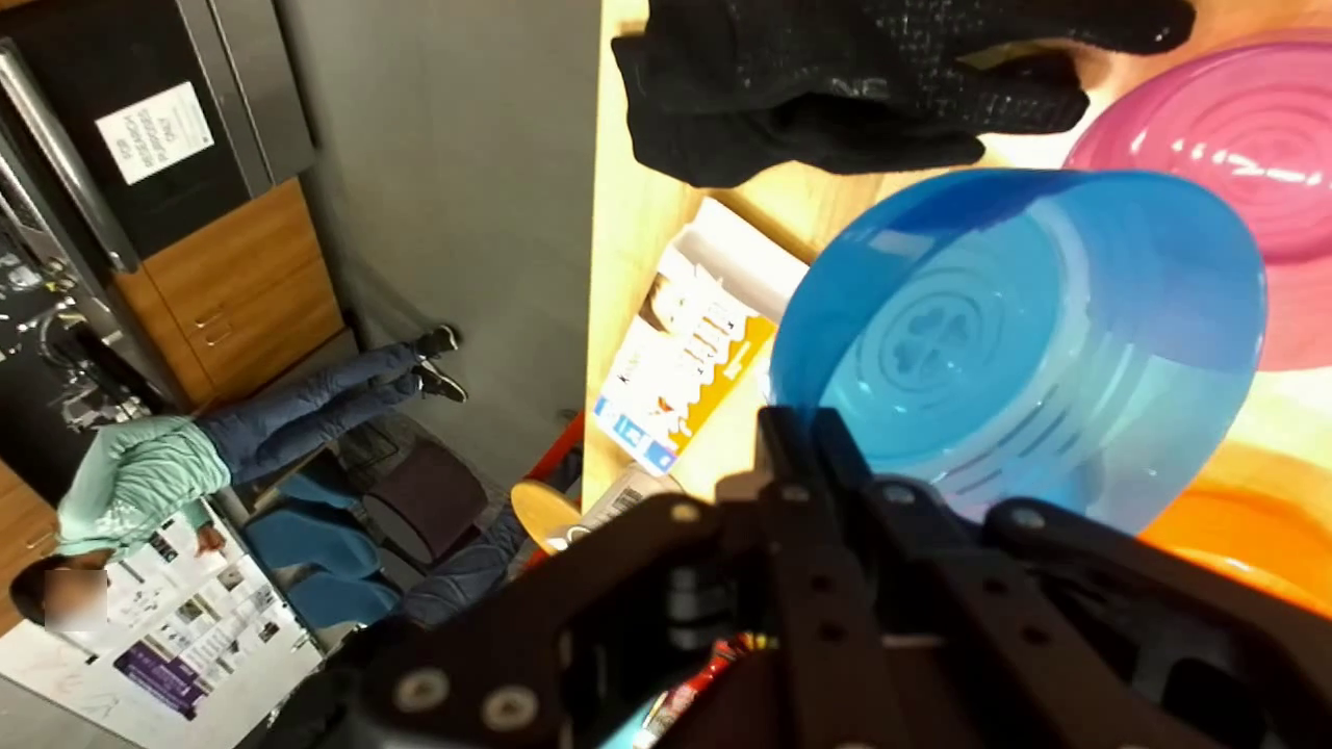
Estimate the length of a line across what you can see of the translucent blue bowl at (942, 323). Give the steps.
True span ≈ 11.6 cm
Edge pixels: (781, 321), (1257, 364)
Span in pixels = √((1257 − 781)² + (364 − 321)²) = 478 px
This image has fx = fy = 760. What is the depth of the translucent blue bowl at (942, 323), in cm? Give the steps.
Depth = focal length × true span / span in pixels = 760 × 11.6 / 478 = 18.4 cm
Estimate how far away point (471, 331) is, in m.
3.08
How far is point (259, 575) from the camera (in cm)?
586.8
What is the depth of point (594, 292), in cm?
58.0
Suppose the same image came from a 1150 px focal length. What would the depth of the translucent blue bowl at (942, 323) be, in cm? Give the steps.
Depth = focal length × true span / span in pixels = 1150 × 11.6 / 478 = 27.9 cm
